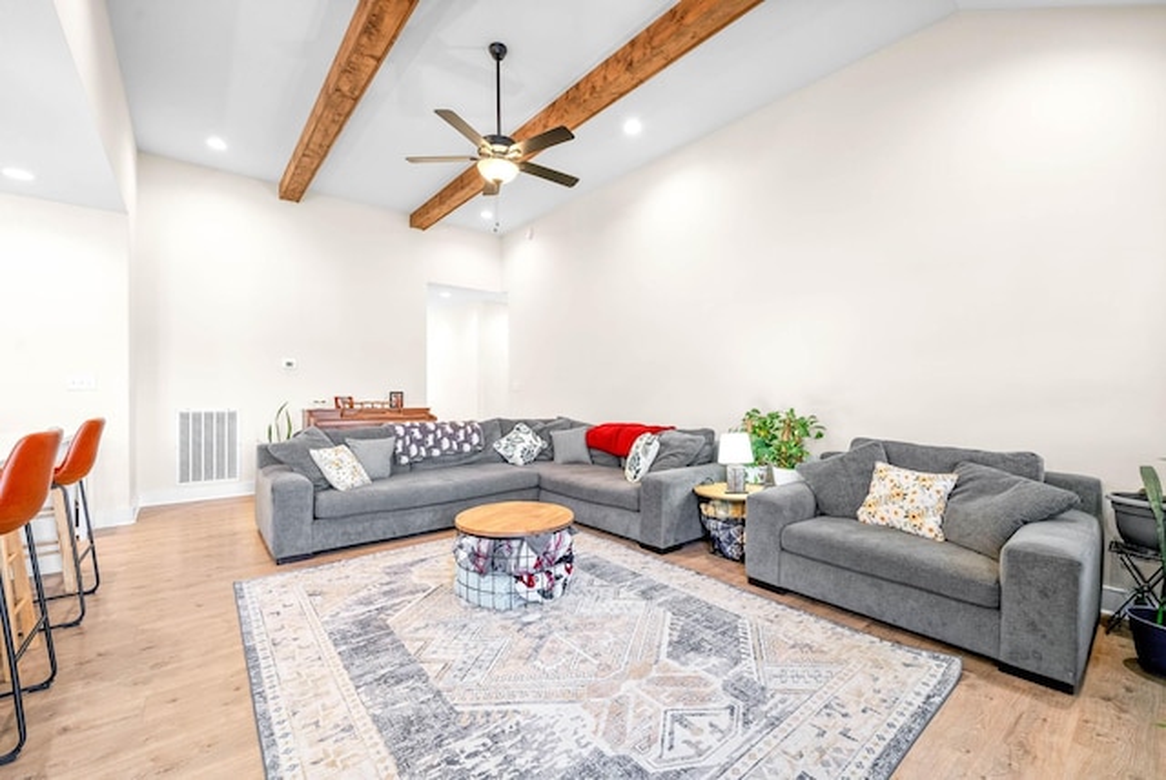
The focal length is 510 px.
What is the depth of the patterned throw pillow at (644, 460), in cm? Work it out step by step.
Endpoints: (655, 433), (629, 482)
Physical size ≈ 44.3 cm
Size in pixels = √((655 − 629)² + (482 − 433)²) = 55 px
Depth = focal length × physical size / size in pixels = 510 × 44.3 / 55 = 410.8 cm
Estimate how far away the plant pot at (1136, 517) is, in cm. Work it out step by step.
Endpoints: (1127, 492), (1142, 548)
Physical size ≈ 26.3 cm
Size in pixels = √((1142 − 1127)² + (548 − 492)²) = 58 px
Depth = focal length × physical size / size in pixels = 510 × 26.3 / 58 = 231.3 cm
